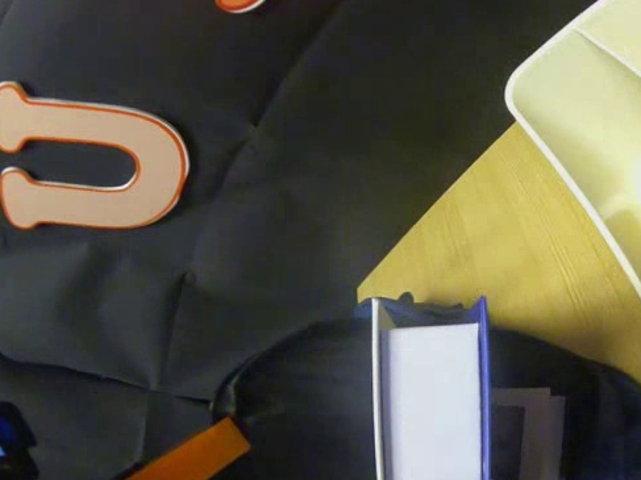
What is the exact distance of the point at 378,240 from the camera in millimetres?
765

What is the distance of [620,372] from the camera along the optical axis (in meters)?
0.256

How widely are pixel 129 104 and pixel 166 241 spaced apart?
314 mm

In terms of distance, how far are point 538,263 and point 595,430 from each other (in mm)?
239

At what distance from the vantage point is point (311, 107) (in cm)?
49.9

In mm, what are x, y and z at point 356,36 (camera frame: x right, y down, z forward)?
(24, -258, 418)

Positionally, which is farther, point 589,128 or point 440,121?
point 440,121

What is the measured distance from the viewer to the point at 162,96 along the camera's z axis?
45.6cm

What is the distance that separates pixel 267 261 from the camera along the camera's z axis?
78.5cm

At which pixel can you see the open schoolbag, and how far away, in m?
(624, 455), 0.214 m

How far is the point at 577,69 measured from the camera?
0.254 metres

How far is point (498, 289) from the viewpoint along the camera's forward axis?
0.480 metres

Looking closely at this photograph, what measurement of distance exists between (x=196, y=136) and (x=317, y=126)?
0.513 ft

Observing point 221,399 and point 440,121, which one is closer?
point 221,399

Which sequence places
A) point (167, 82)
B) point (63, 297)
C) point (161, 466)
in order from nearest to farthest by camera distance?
point (161, 466) < point (167, 82) < point (63, 297)

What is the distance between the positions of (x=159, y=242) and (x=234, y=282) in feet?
0.614

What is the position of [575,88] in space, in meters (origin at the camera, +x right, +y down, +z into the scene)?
(0.185, -0.144, 0.266)

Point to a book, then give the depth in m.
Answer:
(433, 405), 0.111 m

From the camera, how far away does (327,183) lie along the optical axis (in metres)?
0.627
